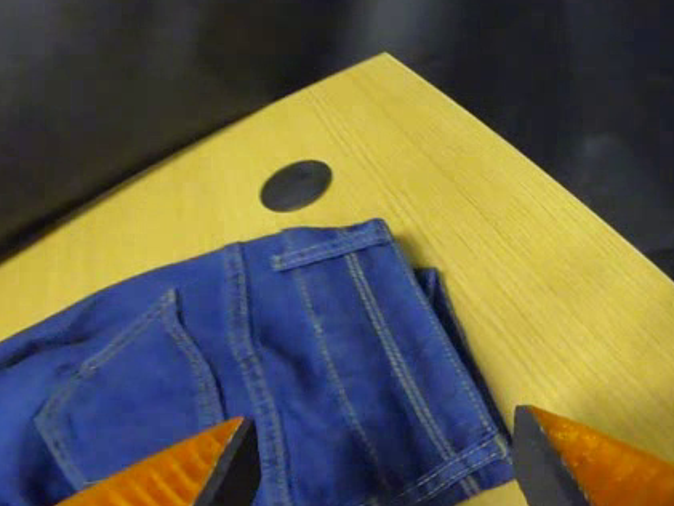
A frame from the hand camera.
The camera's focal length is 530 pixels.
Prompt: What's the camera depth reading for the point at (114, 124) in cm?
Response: About 45.2 cm from the camera.

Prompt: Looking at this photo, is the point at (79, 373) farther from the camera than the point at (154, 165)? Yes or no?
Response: No

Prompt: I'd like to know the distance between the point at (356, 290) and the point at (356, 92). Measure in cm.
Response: Around 28.3 cm, point to point.

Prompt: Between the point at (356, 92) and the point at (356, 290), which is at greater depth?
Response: Looks like the point at (356, 92).

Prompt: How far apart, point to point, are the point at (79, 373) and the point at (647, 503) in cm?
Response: Around 31.6 cm.

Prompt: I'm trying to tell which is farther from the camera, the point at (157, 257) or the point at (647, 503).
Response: The farther one is the point at (157, 257).

